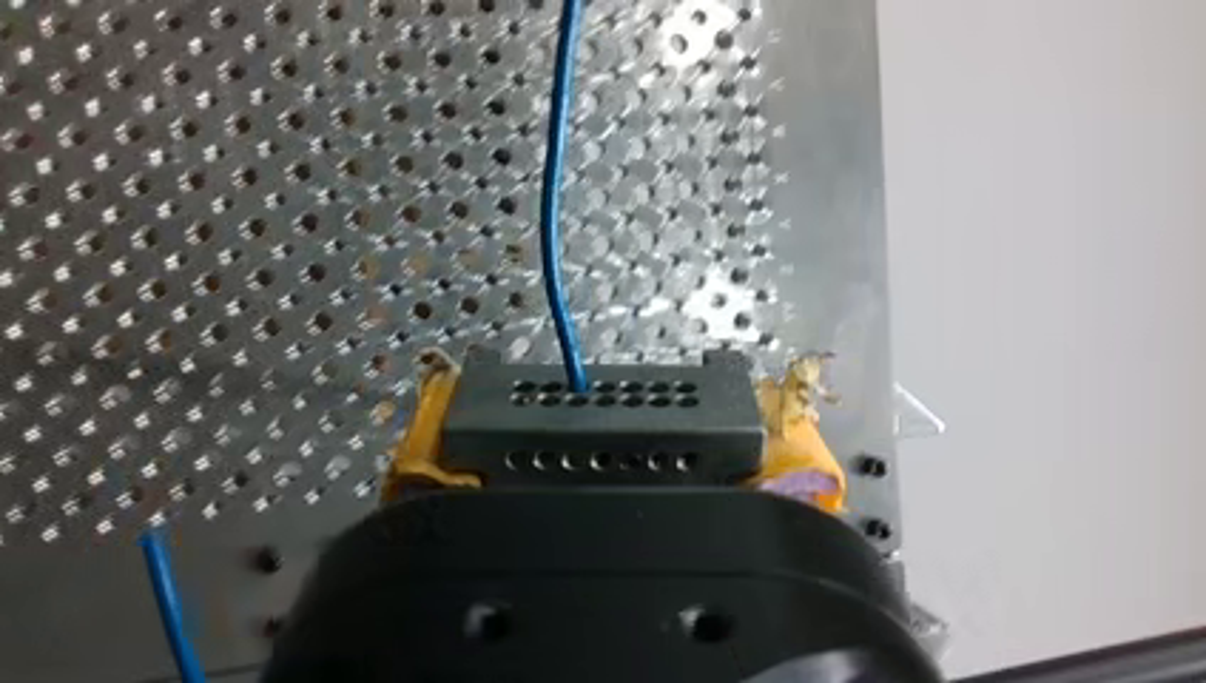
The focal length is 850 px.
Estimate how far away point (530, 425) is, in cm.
11.7
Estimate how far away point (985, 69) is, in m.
0.400
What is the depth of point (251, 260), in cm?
34.2
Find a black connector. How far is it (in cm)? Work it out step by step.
Pixel: (598, 442)
Endpoints: (445, 419), (760, 419)
Apparent span = 760 − 445 = 315 px
Actual span ≈ 4.4 cm
Distance = focal length × actual span / apparent span = 850 × 4.4 / 315 = 11.9 cm
